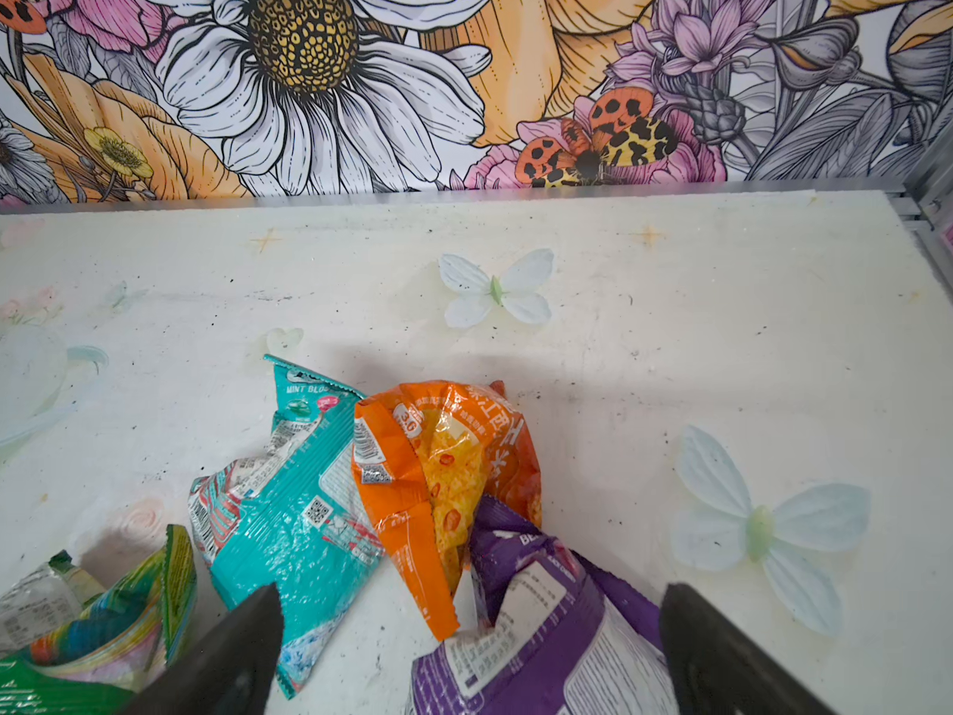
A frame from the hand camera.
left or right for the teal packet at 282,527 Left.
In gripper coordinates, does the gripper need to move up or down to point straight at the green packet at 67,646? Down.
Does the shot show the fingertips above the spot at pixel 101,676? Yes.
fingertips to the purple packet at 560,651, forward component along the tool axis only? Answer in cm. 3.5 centimeters.
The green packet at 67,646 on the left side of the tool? Yes.
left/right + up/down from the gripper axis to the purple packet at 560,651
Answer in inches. Right: 1.5 inches and down: 3.0 inches.
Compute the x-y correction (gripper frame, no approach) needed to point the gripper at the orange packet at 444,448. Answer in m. Left: 0.012 meters and down: 0.042 meters.
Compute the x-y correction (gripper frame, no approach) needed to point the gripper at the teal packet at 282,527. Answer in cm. Left: 9.6 centimeters and down: 7.1 centimeters.
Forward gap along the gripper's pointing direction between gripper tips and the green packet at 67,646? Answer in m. 0.048 meters.
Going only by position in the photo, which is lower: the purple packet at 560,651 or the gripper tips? The purple packet at 560,651.
